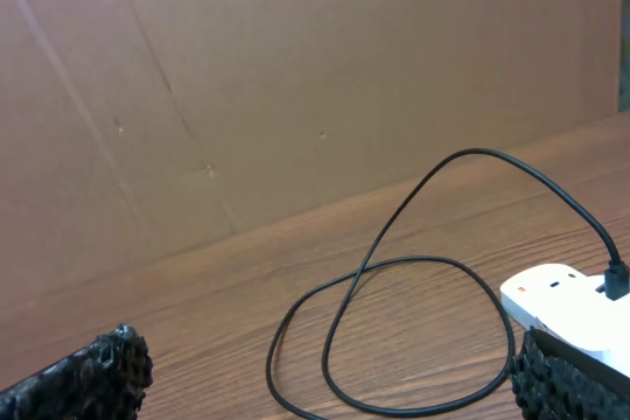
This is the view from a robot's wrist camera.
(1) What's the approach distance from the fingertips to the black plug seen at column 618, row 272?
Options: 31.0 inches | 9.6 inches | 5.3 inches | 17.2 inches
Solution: 5.3 inches
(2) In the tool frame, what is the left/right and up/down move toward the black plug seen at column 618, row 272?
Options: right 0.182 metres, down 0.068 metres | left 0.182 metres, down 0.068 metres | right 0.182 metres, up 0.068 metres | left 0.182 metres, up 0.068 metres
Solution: right 0.182 metres, down 0.068 metres
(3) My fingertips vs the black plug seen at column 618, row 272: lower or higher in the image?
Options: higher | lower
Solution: lower
